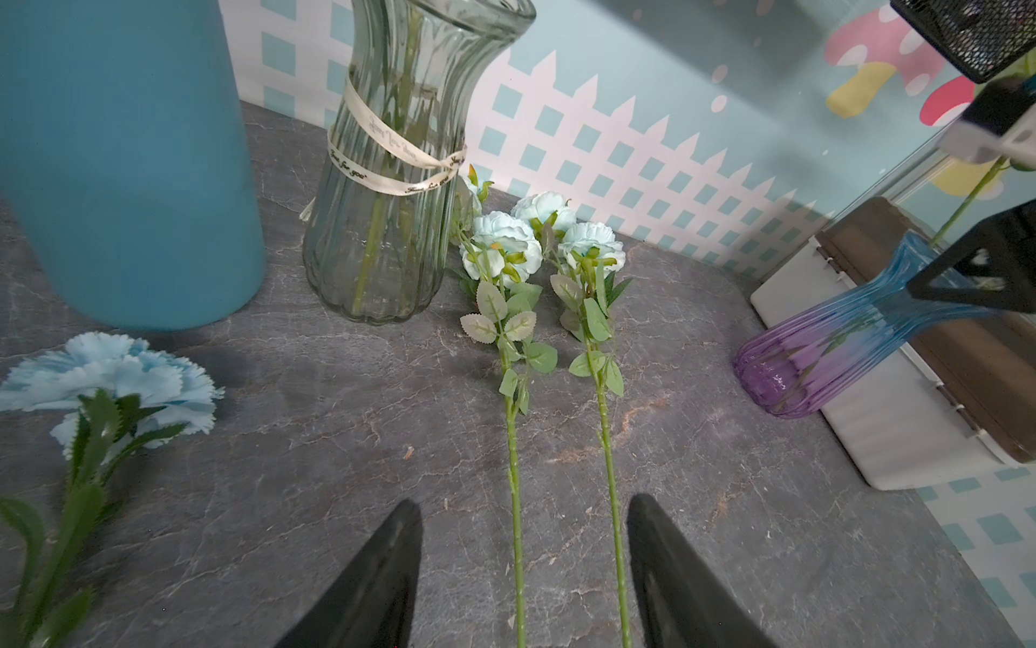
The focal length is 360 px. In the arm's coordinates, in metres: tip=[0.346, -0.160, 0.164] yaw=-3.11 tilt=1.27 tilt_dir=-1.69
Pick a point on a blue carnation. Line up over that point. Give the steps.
Blue carnation: at (111, 376)
Spot straight below the gripper: (403, 604)
Error right in the picture ~ -0.147 m
Error up in the picture ~ 0.059 m
Picture right, in the arm's axes = (cos(yaw), sin(yaw)) = (cos(-3.11), sin(-3.11)) = (-1.000, -0.032)
Picture up, in the arm's axes = (-sin(yaw), cos(yaw)) = (0.032, -1.000)
Move = error right * picture right + error up * picture up = -0.147 * (-1.000, -0.032) + 0.059 * (0.032, -1.000) = (0.149, -0.054) m
Target = tip + move = (0.346, -0.160) + (0.149, -0.054) = (0.495, -0.214) m
Distance to move = sqrt(0.149**2 + (-0.054)**2) = 0.158 m
Lined up to begin with (within 0.02 m)? 0.158 >= 0.02, so no
